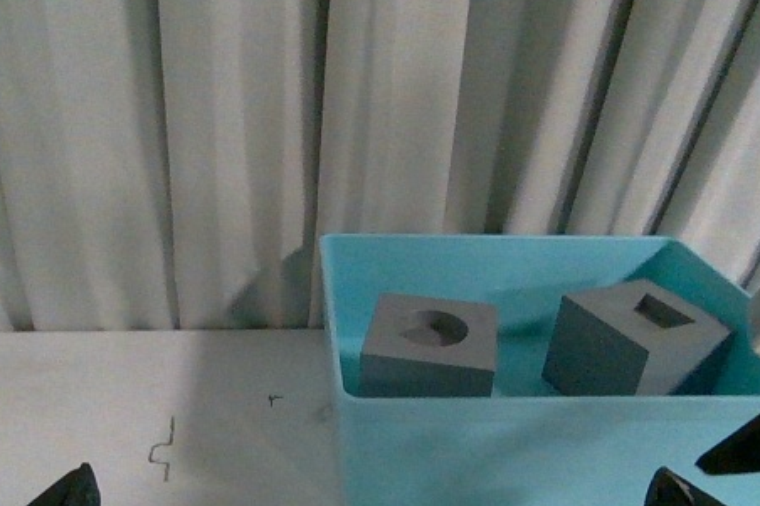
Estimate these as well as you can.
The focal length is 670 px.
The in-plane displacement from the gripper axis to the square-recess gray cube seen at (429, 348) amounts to 7.8cm to the right and 15.8cm down.
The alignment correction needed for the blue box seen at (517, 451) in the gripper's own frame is 12.3cm to the right and 19.1cm down.
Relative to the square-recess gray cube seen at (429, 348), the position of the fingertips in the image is lower.
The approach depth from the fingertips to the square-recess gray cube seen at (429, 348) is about 29.7cm.
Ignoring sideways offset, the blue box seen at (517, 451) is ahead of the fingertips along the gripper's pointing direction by 23.4cm.
